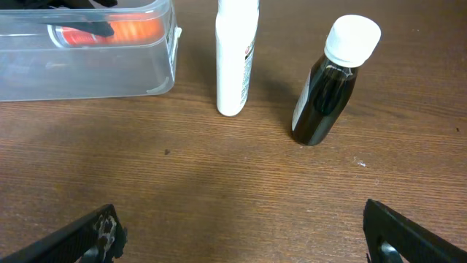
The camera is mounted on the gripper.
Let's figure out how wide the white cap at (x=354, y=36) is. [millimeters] 30
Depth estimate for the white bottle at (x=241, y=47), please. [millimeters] 179
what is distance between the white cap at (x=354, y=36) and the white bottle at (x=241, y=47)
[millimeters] 77
